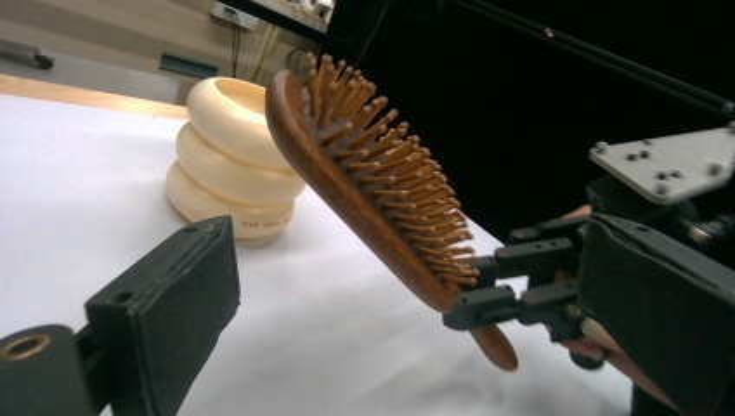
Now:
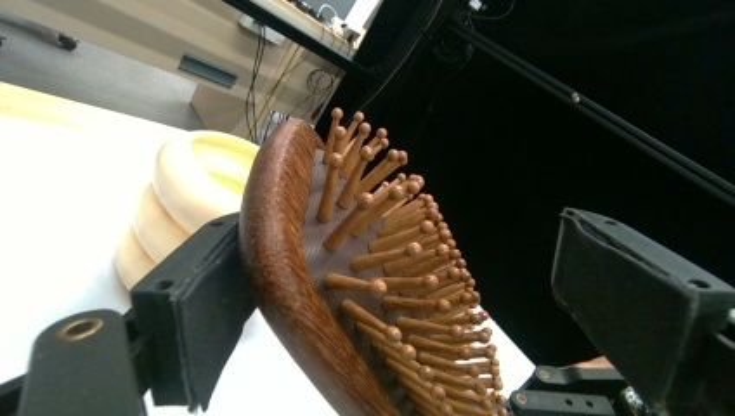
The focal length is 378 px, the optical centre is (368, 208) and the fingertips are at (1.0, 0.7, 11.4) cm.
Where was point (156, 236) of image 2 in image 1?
[201, 164]
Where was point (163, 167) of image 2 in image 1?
[195, 105]
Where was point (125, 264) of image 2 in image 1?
[177, 194]
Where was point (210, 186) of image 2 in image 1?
[239, 112]
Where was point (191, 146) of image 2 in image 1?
[215, 86]
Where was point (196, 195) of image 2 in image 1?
[231, 120]
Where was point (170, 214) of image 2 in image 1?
[211, 142]
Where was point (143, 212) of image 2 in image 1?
[184, 147]
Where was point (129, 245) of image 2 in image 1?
[176, 176]
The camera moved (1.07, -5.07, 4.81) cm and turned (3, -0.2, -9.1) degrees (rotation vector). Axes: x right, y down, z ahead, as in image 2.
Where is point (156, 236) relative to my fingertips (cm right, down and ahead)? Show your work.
In image 1: (201, 164)
Lens distortion: small
Corrected for the turn = (201, 164) rotated by (-3, 0.2, 9.1) degrees = (211, 158)
Parallax in y = 158 − 236 = -78 px
Pixels from centre = 158 − 208 = -50 px
Depth = (focal length × move down − pixels from centre × move ahead) ÷ parallax = (378 × (-5.07) − (-50) × 4.81) ÷ (-78) = (-1916.46 − (-240.5)) ÷ (-78) = -1675.96 ÷ (-78) = 21.5 cm
Right of the camera = (x − centre x) × depth ÷ focal length = (156 − 368) × 21.5 ÷ 378 = -12.1 cm
Down from the camera = (y − centre y) × depth ÷ focal length = (236 − 208) × 21.5 ÷ 378 = 1.6 cm
From the fingertips = (right, down, depth) − fingertips = (-12.1, 1.6, 21.5) − (1.0, 0.7, 11.4) = (-13.1, 0.9, 10.1) cm
Between the fingers? no
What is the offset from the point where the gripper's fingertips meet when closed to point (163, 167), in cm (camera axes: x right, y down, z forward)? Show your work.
In image 1: (195, 105)
Lens distortion: small
Corrected for the turn = (195, 105) rotated by (-3, 0.2, 9.1) degrees = (216, 101)
Parallax in y = 101 − 167 = -66 px
Pixels from centre = 101 − 208 = -107 px
Depth = (focal length × move down − pixels from centre × move ahead) ÷ parallax = (378 × (-5.07) − (-107) × 4.81) ÷ (-66) = (-1916.46 − (-514.67)) ÷ (-66) = -1401.79 ÷ (-66) = 21.2 cm
Right of the camera = (x − centre x) × depth ÷ focal length = (163 − 368) × 21.2 ÷ 378 = -11.5 cm
Down from the camera = (y − centre y) × depth ÷ focal length = (167 − 208) × 21.2 ÷ 378 = -2.3 cm
From the fingertips = (right, down, depth) − fingertips = (-11.5, -2.3, 21.2) − (1.0, 0.7, 11.4) = (-12.5, -3.0, 9.8) cm
Between the fingers? no
